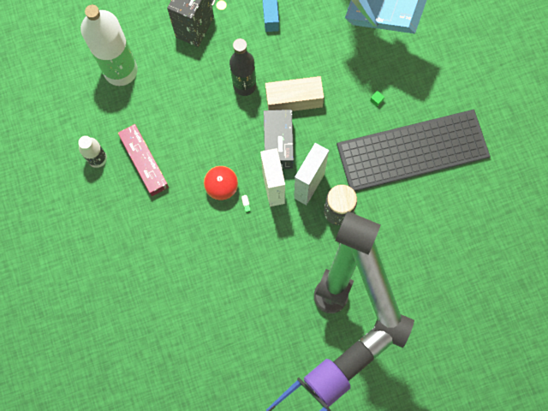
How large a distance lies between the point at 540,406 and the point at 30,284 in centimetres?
123.0

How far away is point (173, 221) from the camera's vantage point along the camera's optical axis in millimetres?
1909

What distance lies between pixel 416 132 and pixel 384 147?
0.090 m

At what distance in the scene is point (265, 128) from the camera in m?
1.891

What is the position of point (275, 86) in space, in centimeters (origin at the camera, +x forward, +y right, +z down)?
(192.5, 0.3, -29.4)

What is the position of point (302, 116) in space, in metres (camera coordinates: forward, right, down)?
(1.972, 0.072, -0.224)

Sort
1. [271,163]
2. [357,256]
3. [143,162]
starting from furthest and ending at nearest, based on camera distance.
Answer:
[143,162]
[271,163]
[357,256]

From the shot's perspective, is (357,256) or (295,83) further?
(295,83)

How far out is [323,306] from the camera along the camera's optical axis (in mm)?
1819

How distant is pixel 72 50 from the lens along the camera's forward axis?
6.640 ft

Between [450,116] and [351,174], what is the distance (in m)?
0.294

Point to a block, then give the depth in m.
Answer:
(294, 94), 1.919 m

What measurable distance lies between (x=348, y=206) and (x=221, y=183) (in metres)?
0.309

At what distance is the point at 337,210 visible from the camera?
5.847 ft

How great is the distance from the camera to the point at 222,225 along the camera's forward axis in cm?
190.5

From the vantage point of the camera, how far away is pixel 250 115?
6.479ft

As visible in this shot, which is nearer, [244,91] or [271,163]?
[271,163]

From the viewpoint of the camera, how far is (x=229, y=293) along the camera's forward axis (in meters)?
1.864
